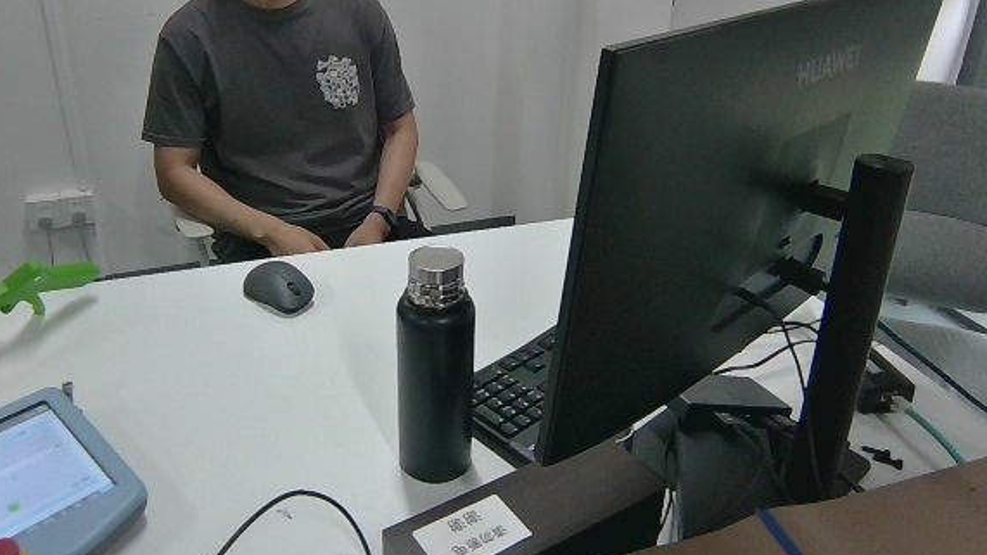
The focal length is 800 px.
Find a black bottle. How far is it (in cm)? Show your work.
Pixel: (436, 315)
Edge pixels: (398, 363), (472, 363)
Size in the image = 472 - 398 = 74 px
Actual size ≈ 6.6 cm
Depth = focal length × actual size / size in the image = 800 × 6.6 / 74 = 71.4 cm
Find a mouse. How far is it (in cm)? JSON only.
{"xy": [273, 284], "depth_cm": 103.2}
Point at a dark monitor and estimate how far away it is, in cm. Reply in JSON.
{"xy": [732, 116], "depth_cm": 53.7}
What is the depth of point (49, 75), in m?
2.082
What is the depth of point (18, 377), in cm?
89.1
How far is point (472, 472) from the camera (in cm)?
76.6
